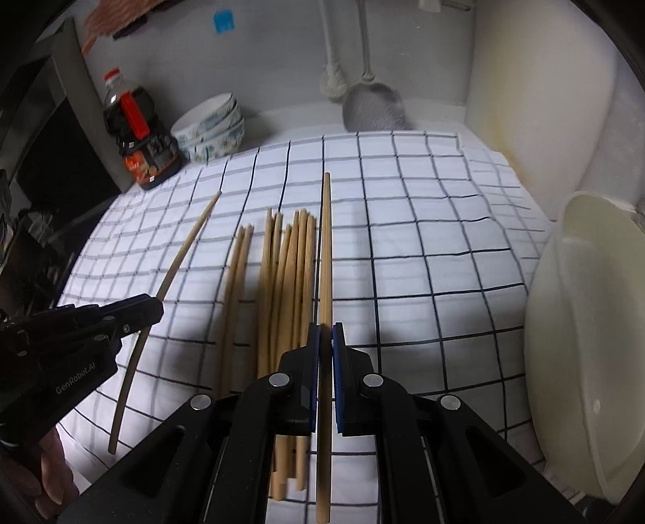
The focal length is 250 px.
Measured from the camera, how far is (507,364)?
140 millimetres

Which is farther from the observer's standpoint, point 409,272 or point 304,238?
point 304,238

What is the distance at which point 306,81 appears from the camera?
12.79 inches

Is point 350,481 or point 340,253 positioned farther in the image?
point 340,253

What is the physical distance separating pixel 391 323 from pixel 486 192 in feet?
0.689

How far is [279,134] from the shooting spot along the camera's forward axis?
0.387 m

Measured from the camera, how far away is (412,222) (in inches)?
8.95

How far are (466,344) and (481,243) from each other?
0.334 feet

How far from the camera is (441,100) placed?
33.3 cm

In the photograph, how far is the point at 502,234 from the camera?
0.198m

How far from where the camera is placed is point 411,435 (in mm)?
53

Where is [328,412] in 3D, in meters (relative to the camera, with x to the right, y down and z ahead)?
(0.002, 0.062, 0.099)

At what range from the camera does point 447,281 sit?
0.189m

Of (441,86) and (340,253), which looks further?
(441,86)

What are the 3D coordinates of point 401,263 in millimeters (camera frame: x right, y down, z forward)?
(67, -10, 206)

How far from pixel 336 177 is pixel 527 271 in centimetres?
23.5

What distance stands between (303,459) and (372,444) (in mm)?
46
